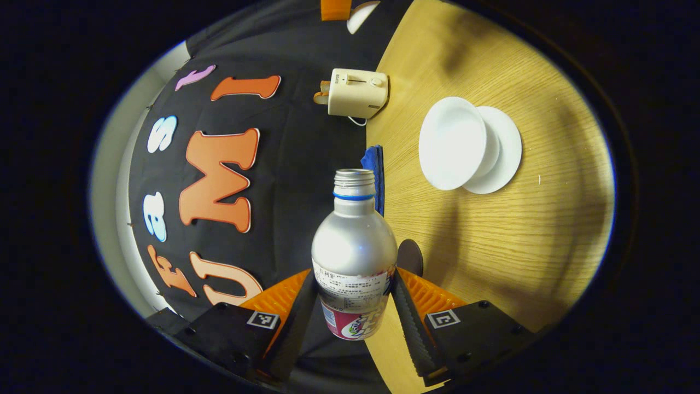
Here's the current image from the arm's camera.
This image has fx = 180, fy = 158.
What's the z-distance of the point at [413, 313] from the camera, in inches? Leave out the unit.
2.8

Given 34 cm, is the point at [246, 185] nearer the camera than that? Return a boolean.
false

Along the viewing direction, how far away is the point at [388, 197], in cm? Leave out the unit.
36.8

